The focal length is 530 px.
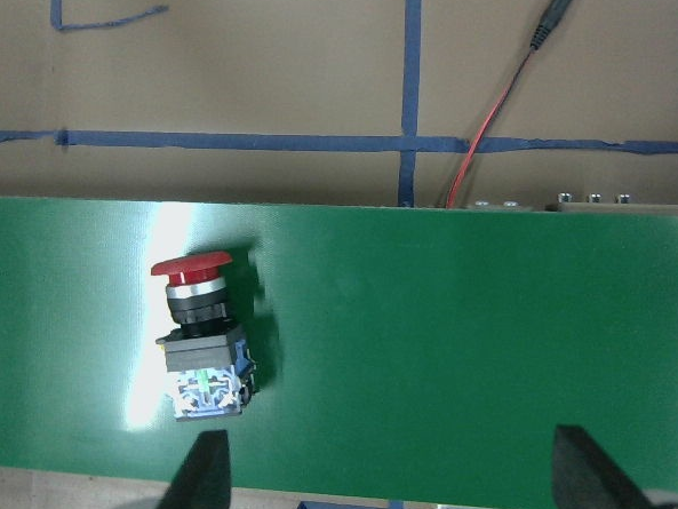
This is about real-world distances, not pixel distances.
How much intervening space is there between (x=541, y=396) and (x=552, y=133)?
0.162 metres

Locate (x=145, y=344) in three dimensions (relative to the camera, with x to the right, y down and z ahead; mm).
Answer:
(-105, 49, 291)

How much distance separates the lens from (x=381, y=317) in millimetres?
275

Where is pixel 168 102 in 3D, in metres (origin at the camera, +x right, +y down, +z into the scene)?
(-0.114, -0.102, 0.358)

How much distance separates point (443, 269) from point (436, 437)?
0.282 ft

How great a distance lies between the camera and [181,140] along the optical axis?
1.173 feet

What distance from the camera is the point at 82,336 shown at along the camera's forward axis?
0.295 meters

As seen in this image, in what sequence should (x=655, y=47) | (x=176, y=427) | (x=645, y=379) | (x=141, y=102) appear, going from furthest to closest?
(x=141, y=102) > (x=655, y=47) > (x=176, y=427) > (x=645, y=379)

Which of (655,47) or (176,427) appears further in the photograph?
(655,47)

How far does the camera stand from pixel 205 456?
0.130 m

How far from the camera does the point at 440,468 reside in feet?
0.890

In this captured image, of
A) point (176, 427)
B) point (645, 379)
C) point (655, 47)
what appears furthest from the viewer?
point (655, 47)

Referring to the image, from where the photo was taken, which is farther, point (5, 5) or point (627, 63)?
point (5, 5)

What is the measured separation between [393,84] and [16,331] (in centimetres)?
26.6

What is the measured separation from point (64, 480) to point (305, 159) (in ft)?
0.918

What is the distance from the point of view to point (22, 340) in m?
0.300

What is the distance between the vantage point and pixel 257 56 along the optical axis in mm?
349

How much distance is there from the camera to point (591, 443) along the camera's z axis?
0.131 m

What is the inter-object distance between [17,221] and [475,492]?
28.4cm

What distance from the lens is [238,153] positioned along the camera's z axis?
353mm

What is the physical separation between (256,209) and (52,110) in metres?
0.193

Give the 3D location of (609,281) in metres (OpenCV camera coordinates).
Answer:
(0.134, 0.014, 0.260)

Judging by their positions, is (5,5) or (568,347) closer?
(568,347)
